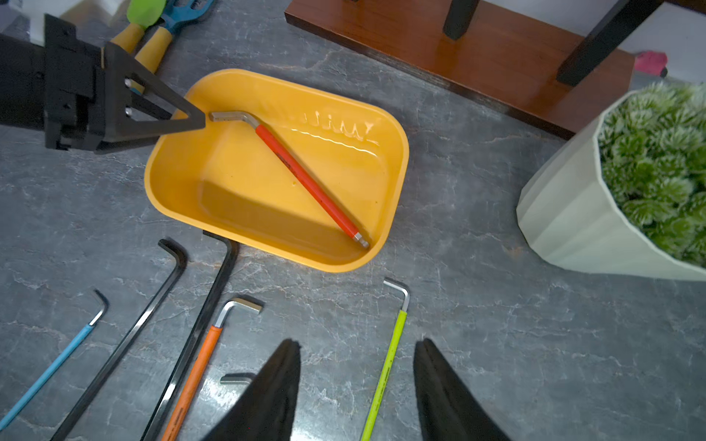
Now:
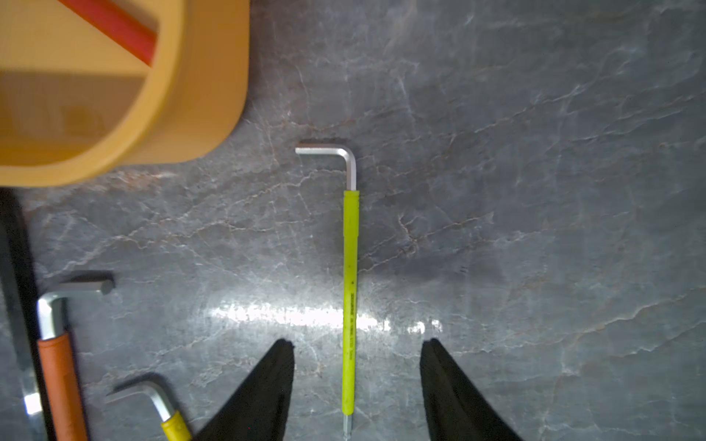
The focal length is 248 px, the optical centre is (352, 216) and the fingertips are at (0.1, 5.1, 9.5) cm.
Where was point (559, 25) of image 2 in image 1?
[511, 274]
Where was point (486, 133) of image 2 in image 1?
[473, 309]
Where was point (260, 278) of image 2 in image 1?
[340, 339]
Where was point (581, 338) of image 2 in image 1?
out of view
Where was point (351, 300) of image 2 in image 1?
[387, 371]
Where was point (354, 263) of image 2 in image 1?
[394, 350]
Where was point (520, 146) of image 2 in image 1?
[488, 322]
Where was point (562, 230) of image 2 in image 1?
[505, 377]
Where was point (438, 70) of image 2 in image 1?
[456, 272]
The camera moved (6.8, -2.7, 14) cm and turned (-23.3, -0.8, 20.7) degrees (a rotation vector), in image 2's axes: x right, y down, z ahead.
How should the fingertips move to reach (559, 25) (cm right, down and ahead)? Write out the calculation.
In image 1: (511, 274)
Lens distortion: small, but non-square pixels can throw off triangulation
Depth ≈ 12.2 cm
Right of the camera ≈ 10.2 cm
Down from the camera ≈ -8.8 cm
Offset = (right, down, depth) - fingertips = (10.2, -8.8, 12.2) - (0.1, 5.1, 9.5) = (10.1, -13.9, 2.7) cm
Would closing now pinch that exact spot? no
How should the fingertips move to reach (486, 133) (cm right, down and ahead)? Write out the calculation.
In image 1: (473, 309)
Lens distortion: small, but non-square pixels can throw off triangulation
Depth ≈ 12.9 cm
Right of the camera ≈ 7.0 cm
Down from the camera ≈ -4.0 cm
Offset = (right, down, depth) - fingertips = (7.0, -4.0, 12.9) - (0.1, 5.1, 9.5) = (6.9, -9.1, 3.4) cm
Would closing now pinch that exact spot? no
